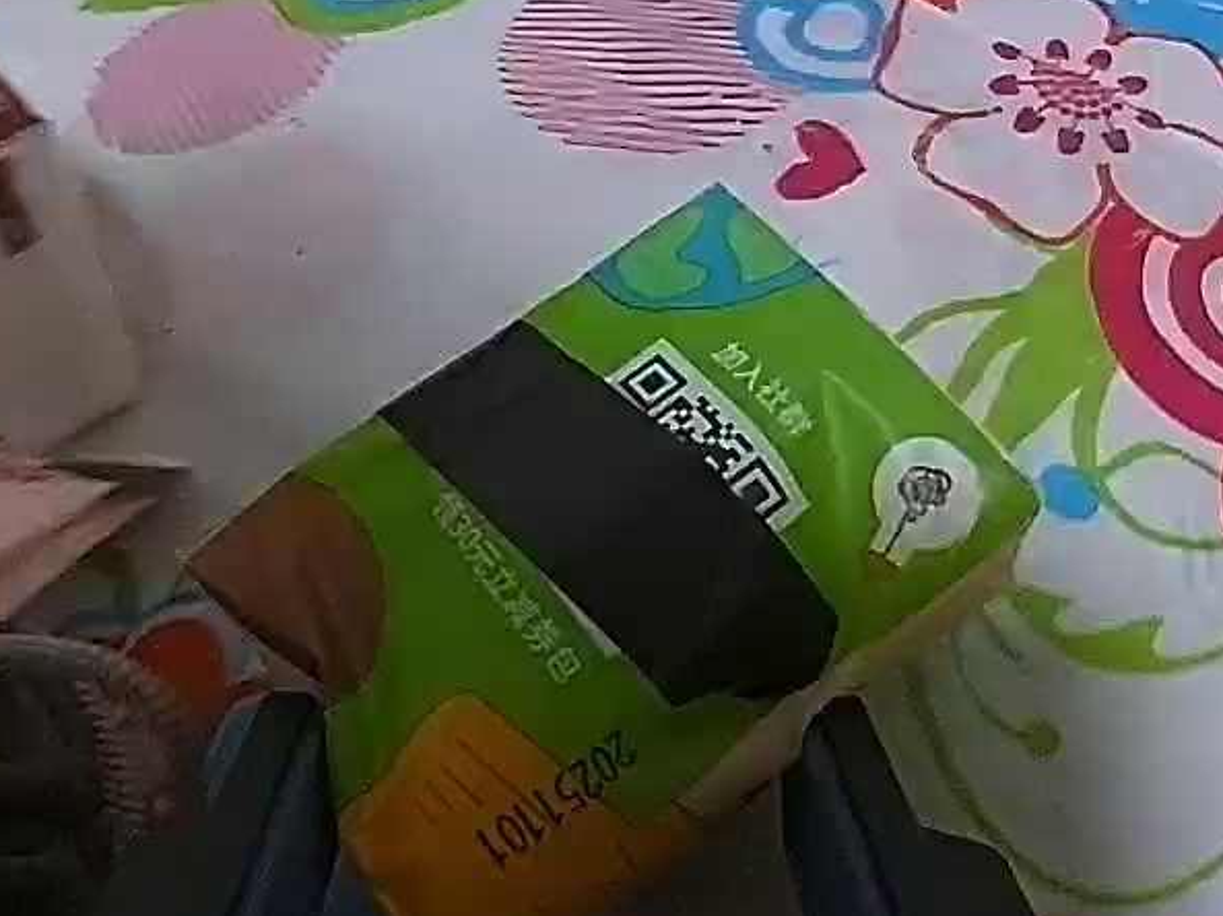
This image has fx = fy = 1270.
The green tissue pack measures 6.5 cm across.
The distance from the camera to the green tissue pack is 11.0 cm.
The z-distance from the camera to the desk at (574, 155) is 20.4 cm.
